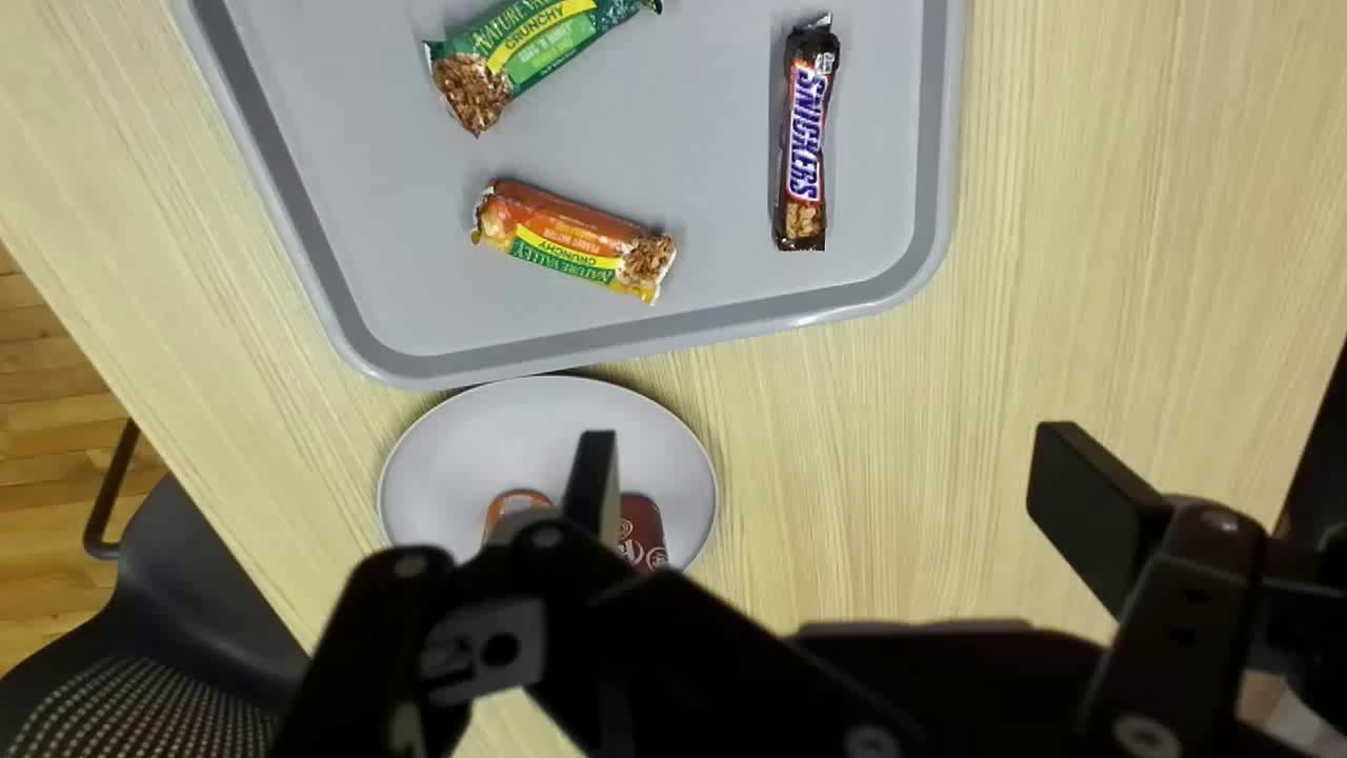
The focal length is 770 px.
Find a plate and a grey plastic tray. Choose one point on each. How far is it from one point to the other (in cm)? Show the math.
Plate: at (488, 445), depth ≈ 58.1 cm
Grey plastic tray: at (638, 135), depth ≈ 46.4 cm
Difference across the image ≈ 22.9 cm
Depth difference = 58.1 − 46.4 = 11.7 cm
Distance = √(difference across the image² + depth difference²) = √(22.9² + 11.7²) = 25.7 cm
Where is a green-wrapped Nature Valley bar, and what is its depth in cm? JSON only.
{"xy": [502, 54], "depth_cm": 40.8}
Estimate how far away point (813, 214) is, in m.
0.47
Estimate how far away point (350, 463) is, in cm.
58.1
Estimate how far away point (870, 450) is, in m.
0.63
